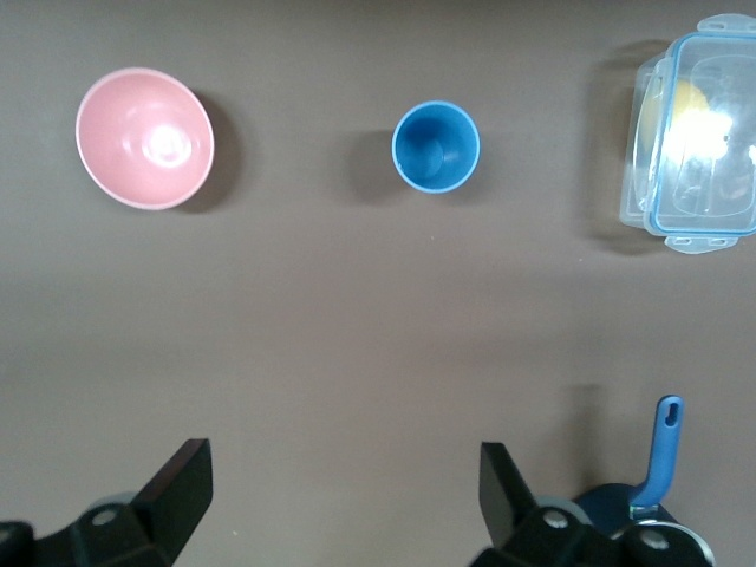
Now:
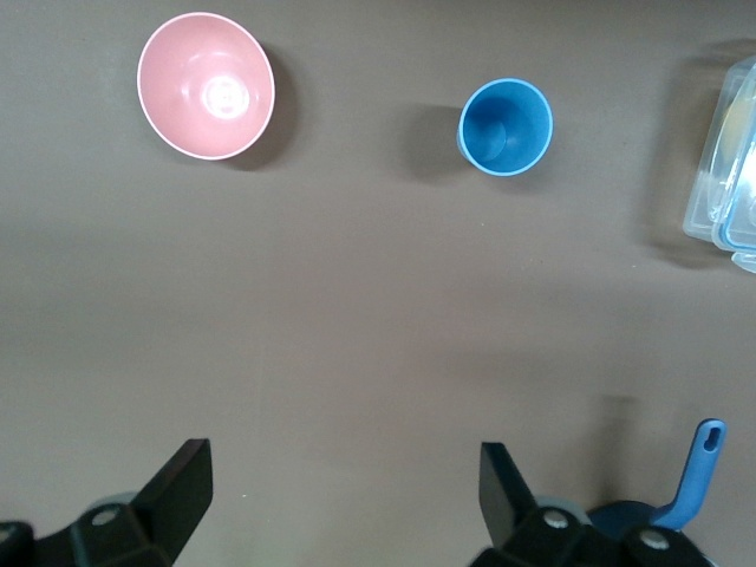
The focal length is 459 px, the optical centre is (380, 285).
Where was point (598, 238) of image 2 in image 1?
[543, 237]
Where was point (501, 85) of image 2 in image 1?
[426, 108]
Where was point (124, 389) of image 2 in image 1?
[100, 443]
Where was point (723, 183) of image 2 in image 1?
[646, 174]
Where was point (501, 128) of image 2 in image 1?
[437, 145]
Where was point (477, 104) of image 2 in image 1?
[408, 127]
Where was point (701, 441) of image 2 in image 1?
[662, 417]
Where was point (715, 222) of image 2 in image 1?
[644, 211]
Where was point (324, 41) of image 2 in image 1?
[257, 82]
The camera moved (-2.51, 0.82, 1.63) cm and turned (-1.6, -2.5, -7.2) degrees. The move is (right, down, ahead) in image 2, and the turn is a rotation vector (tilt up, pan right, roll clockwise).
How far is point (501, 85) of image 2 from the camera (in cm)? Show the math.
Same point in image 1: (426, 108)
Lens distortion: small
Without the rotation = (426, 108) rotated by (1.6, 2.5, 7.2) degrees = (470, 101)
Parallax in x = 470 - 501 = -31 px
Pixels from centre = 470 - 380 = 90 px
Depth = (focal length × move right - pixels from centre × move ahead) / parallax = (459 × (-2.51) - 90 × 1.63) / (-31) = (-1152.09 - 146.7) / (-31) = -1298.79 / (-31) = 41.9 cm
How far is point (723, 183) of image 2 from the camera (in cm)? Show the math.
Same point in image 1: (646, 174)
Lens distortion: small
Without the rotation = (646, 174) rotated by (1.6, 2.5, 7.2) degrees = (688, 194)
Parallax in x = 688 - 723 = -35 px
Pixels from centre = 688 - 380 = 308 px
Depth = (focal length × move right - pixels from centre × move ahead) / parallax = (459 × (-2.51) - 308 × 1.63) / (-35) = (-1152.09 - 502.04) / (-35) = -1654.13 / (-35) = 47.3 cm
